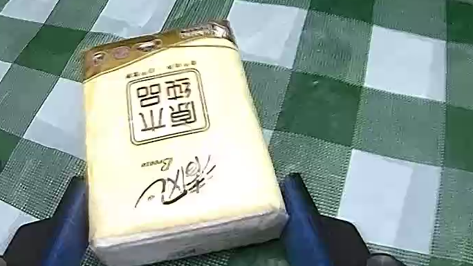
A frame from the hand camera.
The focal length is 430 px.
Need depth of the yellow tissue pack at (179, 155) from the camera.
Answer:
11.3 cm
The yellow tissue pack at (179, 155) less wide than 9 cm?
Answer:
yes
